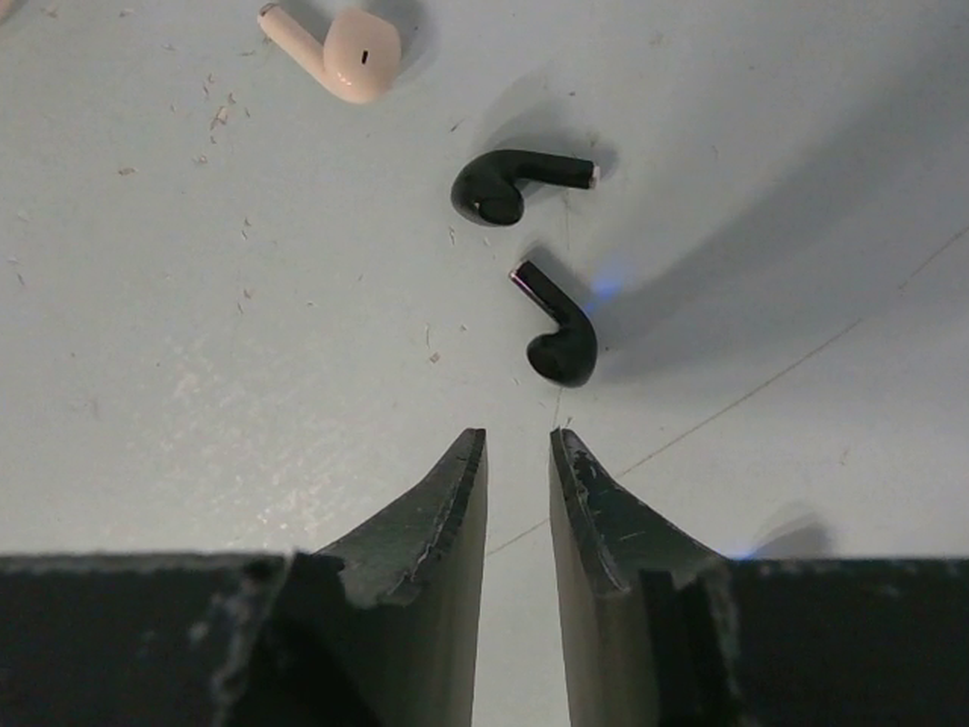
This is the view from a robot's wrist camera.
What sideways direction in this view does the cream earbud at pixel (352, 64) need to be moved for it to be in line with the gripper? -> Right
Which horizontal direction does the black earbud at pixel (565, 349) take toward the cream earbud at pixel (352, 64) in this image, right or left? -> Left
